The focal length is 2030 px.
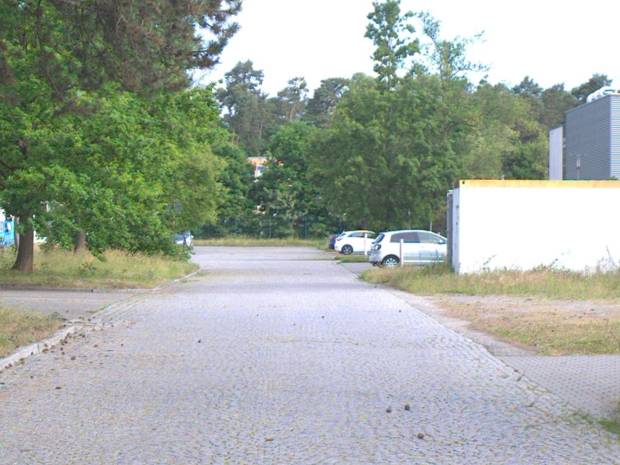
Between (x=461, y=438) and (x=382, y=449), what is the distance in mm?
1156

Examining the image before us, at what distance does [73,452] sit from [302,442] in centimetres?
184

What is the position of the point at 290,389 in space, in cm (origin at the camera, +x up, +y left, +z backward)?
(-155, 19, -2010)

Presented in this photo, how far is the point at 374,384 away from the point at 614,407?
294cm

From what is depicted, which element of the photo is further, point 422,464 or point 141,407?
point 141,407

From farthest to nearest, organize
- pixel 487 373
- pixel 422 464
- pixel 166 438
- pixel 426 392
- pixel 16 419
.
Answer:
1. pixel 487 373
2. pixel 426 392
3. pixel 16 419
4. pixel 166 438
5. pixel 422 464

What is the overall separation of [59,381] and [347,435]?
21.3 feet

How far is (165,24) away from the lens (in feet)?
101

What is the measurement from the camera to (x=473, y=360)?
81.9ft

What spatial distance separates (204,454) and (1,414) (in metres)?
4.24

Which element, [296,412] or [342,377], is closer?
[296,412]

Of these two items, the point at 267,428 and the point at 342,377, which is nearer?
the point at 267,428

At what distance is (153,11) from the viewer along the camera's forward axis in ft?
101

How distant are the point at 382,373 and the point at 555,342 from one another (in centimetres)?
750

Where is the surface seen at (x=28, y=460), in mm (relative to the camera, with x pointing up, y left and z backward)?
(-1591, 1975, -14163)

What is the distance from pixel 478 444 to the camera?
15.4 m

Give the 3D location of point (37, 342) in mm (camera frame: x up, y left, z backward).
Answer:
(-1404, 3508, -26009)

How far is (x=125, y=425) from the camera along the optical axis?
1658cm

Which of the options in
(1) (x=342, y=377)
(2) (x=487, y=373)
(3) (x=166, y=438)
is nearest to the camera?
(3) (x=166, y=438)

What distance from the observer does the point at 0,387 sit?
21.0 meters

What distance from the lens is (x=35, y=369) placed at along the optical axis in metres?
23.4

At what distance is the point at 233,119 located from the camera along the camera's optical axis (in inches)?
2149

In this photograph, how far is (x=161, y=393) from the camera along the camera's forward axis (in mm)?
19659
